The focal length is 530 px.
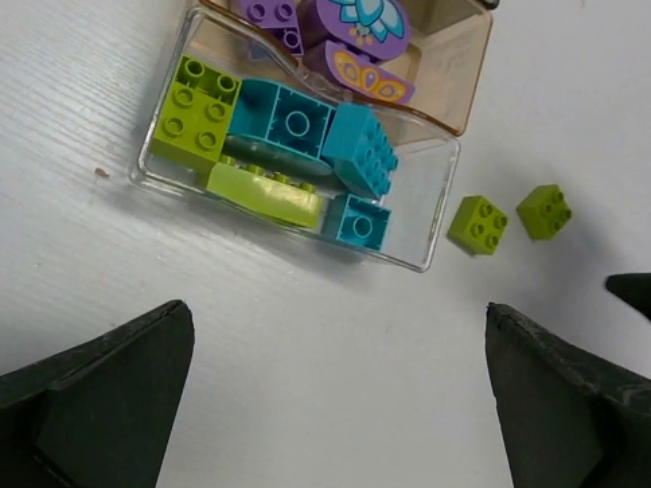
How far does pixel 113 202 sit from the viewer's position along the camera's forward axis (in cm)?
28.3

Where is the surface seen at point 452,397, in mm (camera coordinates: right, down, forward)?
(94, 113, 383)

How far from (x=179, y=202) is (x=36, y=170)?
70 millimetres

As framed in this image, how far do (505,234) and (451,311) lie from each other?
0.253 feet

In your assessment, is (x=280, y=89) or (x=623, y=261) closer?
(x=280, y=89)

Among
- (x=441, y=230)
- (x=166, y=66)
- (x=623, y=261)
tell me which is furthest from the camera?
(x=623, y=261)

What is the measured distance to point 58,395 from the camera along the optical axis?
0.280 ft

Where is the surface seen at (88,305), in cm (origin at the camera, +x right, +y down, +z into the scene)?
(-12.2, 3.2, 27.8)

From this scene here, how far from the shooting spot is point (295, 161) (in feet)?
0.945

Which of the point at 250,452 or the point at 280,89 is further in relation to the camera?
the point at 250,452

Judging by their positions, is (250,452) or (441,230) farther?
(441,230)

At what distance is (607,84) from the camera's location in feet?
1.496

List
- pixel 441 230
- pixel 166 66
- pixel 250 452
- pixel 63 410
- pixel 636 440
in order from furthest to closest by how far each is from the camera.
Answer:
1. pixel 441 230
2. pixel 250 452
3. pixel 166 66
4. pixel 63 410
5. pixel 636 440

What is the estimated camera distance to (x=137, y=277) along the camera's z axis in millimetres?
288

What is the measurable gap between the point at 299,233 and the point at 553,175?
0.234 m

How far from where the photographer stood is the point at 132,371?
0.367ft

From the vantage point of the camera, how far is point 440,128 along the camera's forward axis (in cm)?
29.4

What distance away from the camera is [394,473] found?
1.184 ft

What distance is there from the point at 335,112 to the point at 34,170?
154 mm

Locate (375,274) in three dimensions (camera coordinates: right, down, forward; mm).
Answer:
(34, 21, 353)

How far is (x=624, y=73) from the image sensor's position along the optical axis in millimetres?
467

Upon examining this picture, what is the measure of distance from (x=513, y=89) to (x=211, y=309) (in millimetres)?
283

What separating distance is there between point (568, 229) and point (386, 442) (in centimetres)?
23.5
